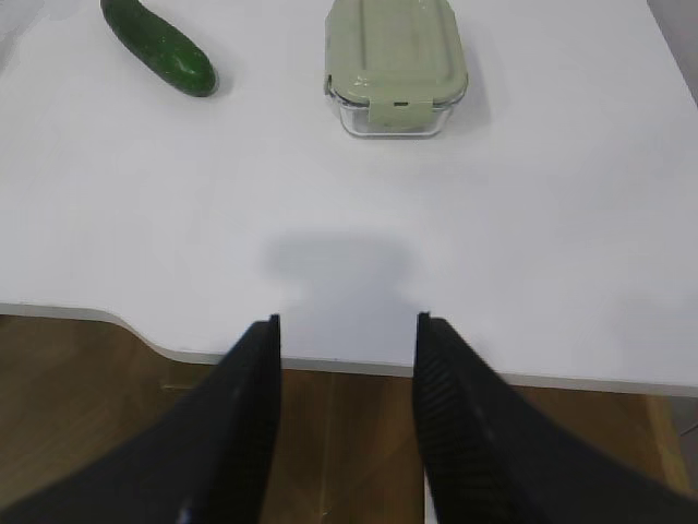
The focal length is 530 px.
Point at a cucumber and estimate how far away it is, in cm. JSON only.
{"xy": [157, 46], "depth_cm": 43.9}
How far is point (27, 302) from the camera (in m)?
0.346
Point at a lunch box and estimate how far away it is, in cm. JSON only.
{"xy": [394, 64], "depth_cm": 40.0}
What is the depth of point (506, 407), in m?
0.082
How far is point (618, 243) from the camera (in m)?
0.385
